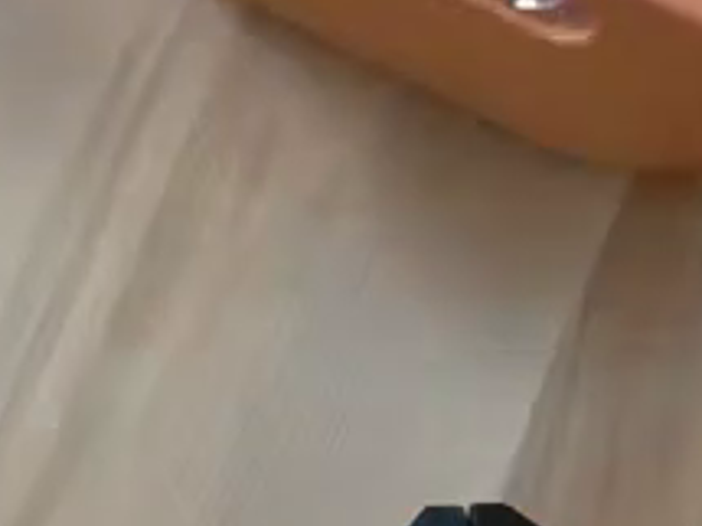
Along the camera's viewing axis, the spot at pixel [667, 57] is 5 inches out.
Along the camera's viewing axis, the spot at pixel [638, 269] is 7 inches out.
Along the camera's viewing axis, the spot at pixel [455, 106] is 7 inches out.
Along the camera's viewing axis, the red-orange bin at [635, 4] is 4 inches out.
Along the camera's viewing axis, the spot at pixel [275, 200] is 7 inches out.
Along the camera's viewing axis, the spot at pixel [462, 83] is 7 inches out.
